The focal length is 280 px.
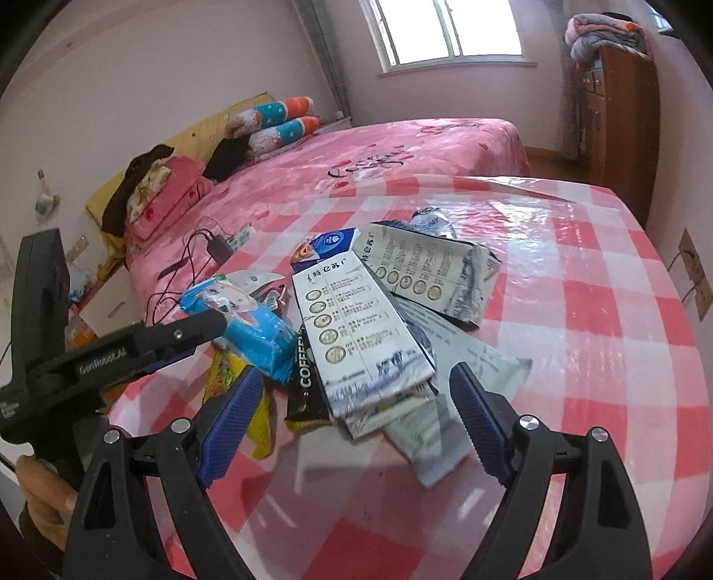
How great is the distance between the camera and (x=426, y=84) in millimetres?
1901

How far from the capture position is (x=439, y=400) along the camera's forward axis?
0.466 ft

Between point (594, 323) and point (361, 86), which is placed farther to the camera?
point (361, 86)

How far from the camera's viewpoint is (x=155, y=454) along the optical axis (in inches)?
1.94

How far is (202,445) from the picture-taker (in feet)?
0.189

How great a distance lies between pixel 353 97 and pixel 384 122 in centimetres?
46.2

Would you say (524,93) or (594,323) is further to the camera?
(524,93)

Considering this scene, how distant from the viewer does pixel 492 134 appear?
3.008ft

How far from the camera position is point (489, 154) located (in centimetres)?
81.7

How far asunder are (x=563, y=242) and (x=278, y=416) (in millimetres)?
316

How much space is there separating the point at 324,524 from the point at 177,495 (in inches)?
5.03

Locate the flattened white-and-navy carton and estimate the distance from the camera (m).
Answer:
(356, 335), 0.153 m

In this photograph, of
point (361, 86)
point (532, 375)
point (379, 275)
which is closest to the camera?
point (532, 375)

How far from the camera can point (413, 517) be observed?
0.377 ft

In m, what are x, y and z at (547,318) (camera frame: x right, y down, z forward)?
(0.147, 0.018, 0.178)

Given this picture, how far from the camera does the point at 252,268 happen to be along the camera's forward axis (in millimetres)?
371

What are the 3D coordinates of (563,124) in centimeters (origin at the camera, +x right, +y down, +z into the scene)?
(163.6, -136.9, 140.6)

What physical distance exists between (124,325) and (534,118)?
11.407ft
